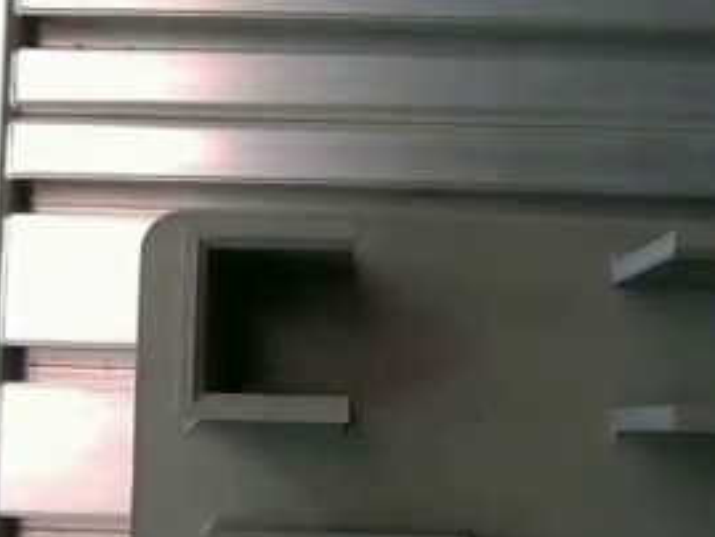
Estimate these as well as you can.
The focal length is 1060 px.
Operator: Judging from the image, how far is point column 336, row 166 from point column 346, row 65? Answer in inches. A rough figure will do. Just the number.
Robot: 1
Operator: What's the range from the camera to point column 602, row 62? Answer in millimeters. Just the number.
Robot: 259
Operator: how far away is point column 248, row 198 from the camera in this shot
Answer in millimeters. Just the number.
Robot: 251
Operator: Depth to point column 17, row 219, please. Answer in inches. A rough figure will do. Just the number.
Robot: 10
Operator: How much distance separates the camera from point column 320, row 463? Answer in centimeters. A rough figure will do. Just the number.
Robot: 24
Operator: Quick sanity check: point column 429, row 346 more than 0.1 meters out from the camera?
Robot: yep
